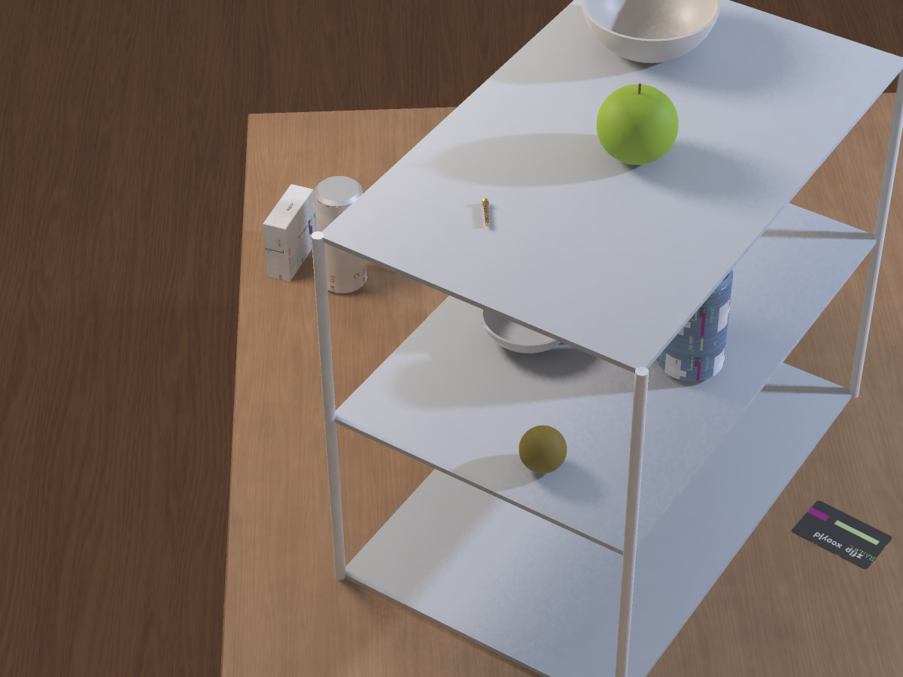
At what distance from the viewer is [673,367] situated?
1.97 meters

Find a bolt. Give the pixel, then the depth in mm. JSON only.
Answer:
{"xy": [486, 213], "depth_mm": 1816}

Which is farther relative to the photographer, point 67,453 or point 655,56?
point 67,453

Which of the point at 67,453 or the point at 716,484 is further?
the point at 67,453

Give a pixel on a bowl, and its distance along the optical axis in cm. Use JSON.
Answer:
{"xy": [651, 26], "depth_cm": 202.5}

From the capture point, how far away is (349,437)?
223.9cm

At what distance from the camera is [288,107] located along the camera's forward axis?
3.89 meters

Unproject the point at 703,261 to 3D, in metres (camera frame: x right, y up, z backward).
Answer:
(0.211, 0.064, -1.774)

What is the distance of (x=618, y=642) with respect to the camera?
6.208 ft

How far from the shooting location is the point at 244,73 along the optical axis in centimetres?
397.6

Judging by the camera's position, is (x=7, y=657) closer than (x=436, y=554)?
No

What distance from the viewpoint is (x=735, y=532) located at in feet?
6.97

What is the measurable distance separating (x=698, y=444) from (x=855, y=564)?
285 mm

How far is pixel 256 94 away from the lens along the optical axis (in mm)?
3925

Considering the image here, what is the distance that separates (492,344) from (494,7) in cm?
221.2

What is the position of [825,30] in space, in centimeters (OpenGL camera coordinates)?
(71.4, 58.8, -406.1)

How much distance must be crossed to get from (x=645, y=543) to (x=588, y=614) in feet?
0.36

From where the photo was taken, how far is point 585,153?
6.186 feet

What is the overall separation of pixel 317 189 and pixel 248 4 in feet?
6.21
